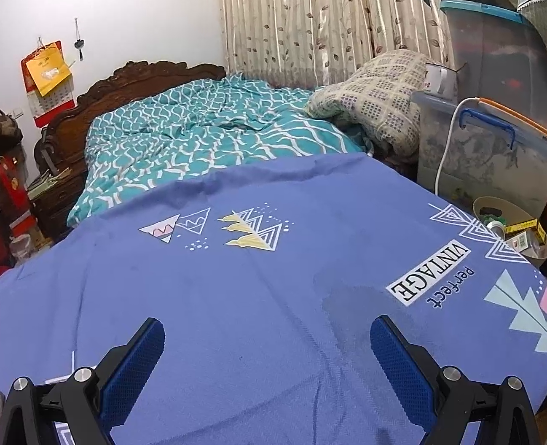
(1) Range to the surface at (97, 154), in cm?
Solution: ~105.6 cm
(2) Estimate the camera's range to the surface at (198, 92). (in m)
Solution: ~1.858 m
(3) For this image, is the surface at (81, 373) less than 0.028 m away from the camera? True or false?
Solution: false
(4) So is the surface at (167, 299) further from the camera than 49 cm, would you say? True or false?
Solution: false
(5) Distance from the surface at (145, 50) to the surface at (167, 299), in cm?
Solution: ~229.3 cm
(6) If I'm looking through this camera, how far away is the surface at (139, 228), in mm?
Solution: ~463 mm
